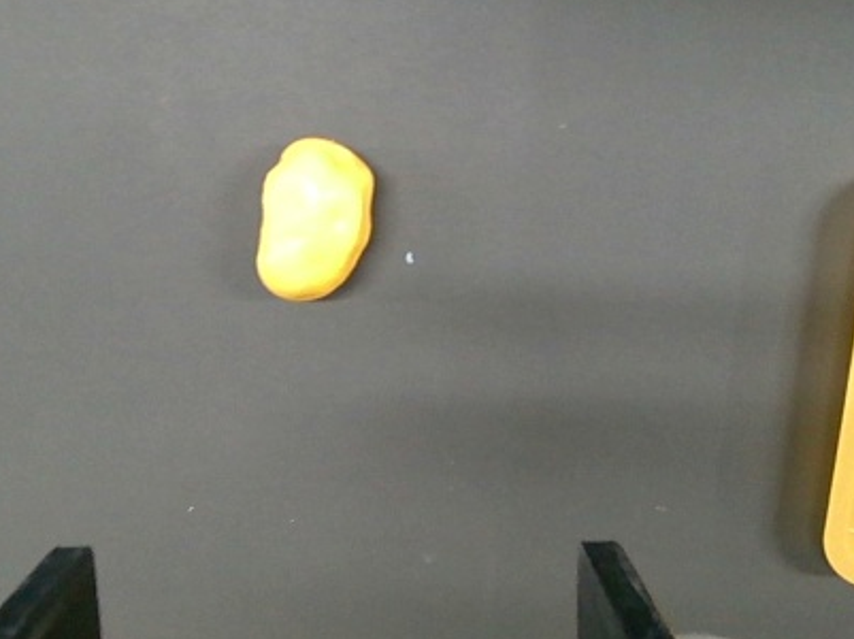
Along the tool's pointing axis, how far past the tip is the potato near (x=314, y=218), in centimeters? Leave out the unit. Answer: 29.9
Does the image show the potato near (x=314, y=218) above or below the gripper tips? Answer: above
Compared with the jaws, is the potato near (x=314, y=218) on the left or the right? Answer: left
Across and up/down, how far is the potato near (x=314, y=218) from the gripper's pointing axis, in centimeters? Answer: 3.3 to the left, 7.4 up
